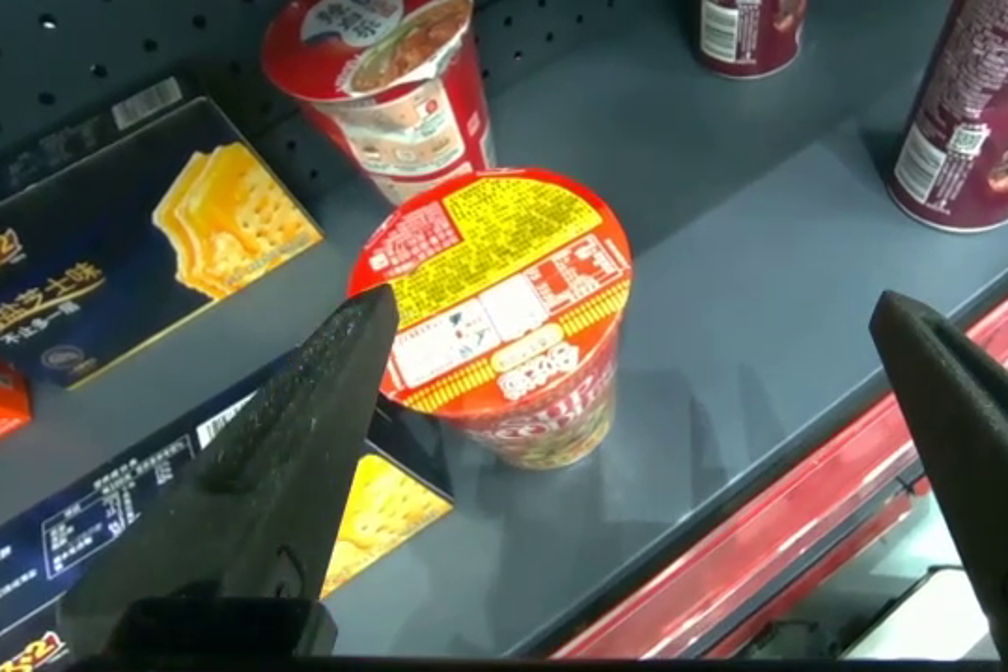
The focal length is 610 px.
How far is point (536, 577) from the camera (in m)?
0.257
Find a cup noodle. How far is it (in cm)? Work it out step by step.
Pixel: (372, 58)
Endpoints: (303, 108), (481, 82)
Apparent size = sqrt((481 - 303)**2 + (108 - 82)**2) = 180 px
True size ~ 8.4 cm
Distance = focal length * true size / apparent size = 610 * 8.4 / 180 = 28.5 cm
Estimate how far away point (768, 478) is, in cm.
26.8
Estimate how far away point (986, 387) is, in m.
0.099
